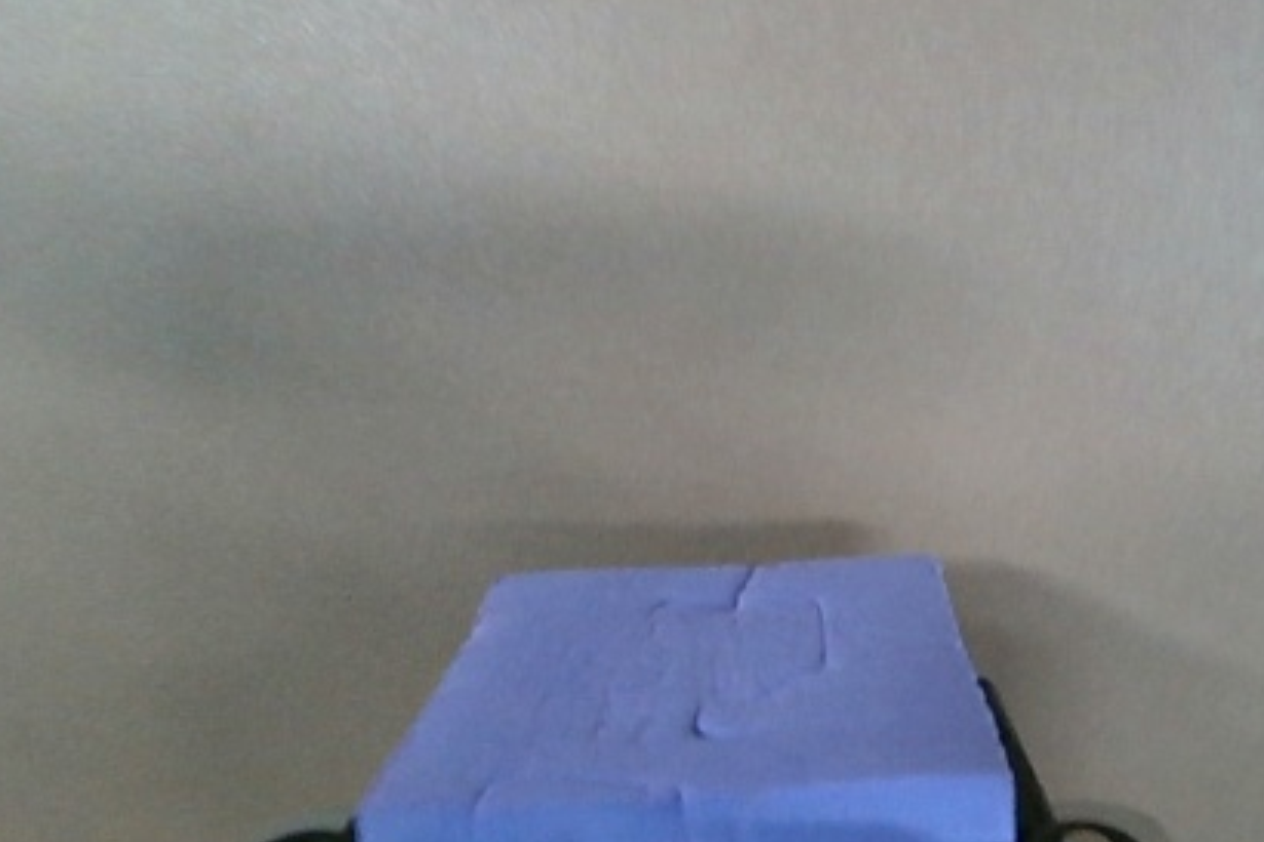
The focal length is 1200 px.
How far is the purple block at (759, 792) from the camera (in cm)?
11.7
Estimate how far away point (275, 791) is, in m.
0.201
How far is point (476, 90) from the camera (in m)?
0.190
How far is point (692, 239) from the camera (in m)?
0.187
